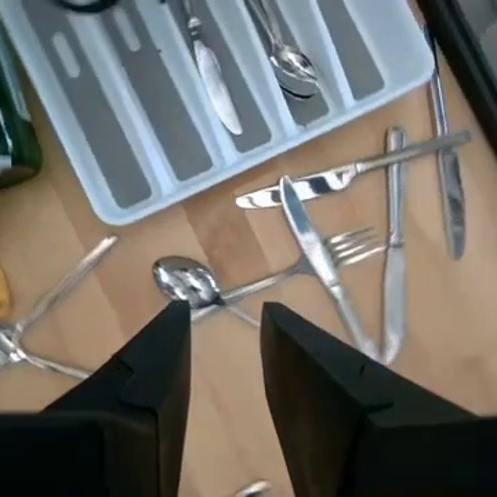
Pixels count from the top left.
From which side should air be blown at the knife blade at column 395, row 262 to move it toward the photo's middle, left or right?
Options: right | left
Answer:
right
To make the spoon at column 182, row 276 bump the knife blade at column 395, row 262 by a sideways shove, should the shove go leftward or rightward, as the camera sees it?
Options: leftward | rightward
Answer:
rightward
